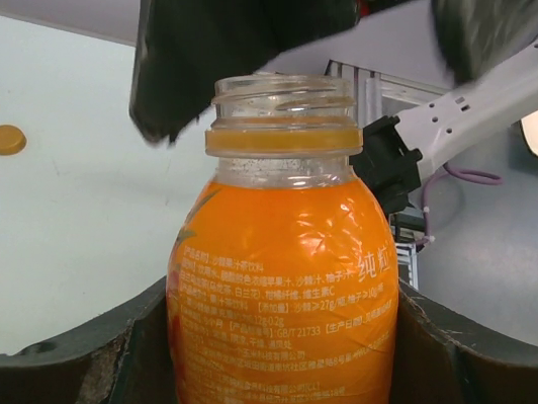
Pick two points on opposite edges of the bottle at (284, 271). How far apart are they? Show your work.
Physical span ≈ 5.9 cm
Edge pixels: (169, 271), (396, 271)
Span in pixels = 396 - 169 = 227 px
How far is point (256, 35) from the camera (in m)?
0.16
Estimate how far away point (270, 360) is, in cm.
6.7
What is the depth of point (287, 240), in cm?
8.6
